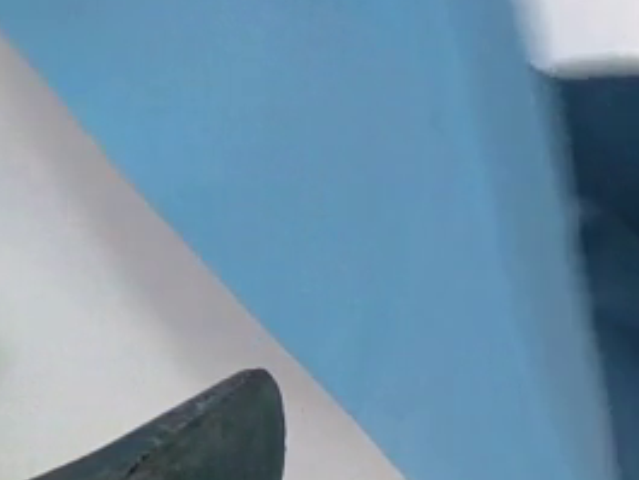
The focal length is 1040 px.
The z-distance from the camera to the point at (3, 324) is 56 cm.
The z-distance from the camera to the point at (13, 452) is 55 cm.
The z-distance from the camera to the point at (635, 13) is 45 cm.
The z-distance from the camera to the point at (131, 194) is 53 cm.
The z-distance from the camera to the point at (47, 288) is 55 cm.
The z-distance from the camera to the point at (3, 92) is 56 cm.
